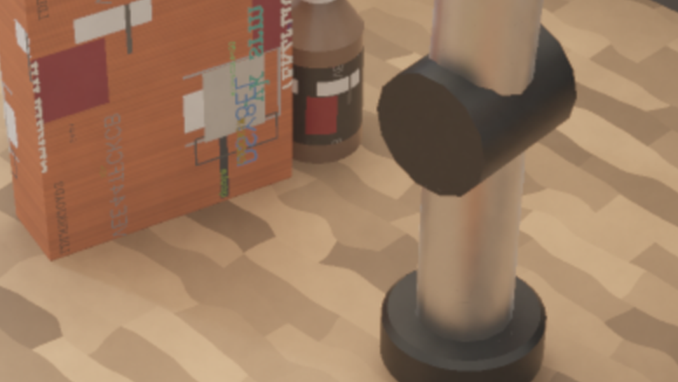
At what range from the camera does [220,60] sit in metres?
1.34

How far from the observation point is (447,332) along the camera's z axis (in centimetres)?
125.0

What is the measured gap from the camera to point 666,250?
1.37 m

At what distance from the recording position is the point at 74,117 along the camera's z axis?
1.30m

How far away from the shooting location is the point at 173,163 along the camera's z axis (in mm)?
1365

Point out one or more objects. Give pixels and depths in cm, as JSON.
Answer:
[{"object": "bottle", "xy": [325, 67], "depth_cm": 139.2}]

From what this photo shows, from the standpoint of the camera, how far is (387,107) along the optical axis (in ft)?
3.84

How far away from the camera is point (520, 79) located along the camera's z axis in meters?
1.14
